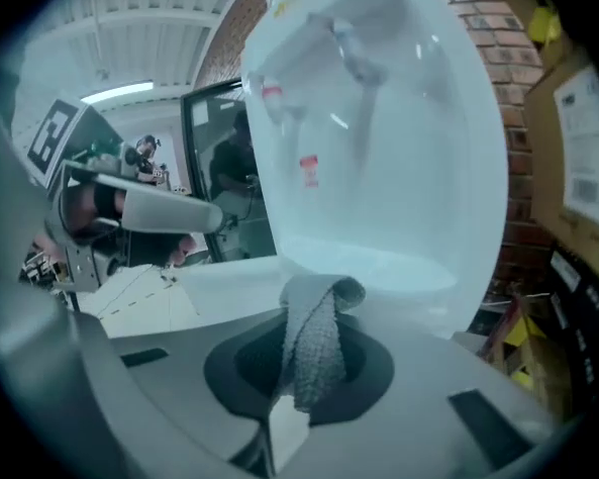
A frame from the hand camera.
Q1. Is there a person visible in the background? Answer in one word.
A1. Yes

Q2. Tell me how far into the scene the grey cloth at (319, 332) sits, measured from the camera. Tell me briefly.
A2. I'd estimate 8.0 centimetres.

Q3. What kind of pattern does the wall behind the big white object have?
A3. Rows of bricks

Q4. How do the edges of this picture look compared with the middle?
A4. The edges are dark and curved, as if seen through a very wide fisheye lens.

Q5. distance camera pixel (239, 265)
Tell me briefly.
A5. I'd estimate 33.7 centimetres.

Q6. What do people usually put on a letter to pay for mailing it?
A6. A postage stamp

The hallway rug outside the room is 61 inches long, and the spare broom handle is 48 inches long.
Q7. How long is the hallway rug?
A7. 61 inches

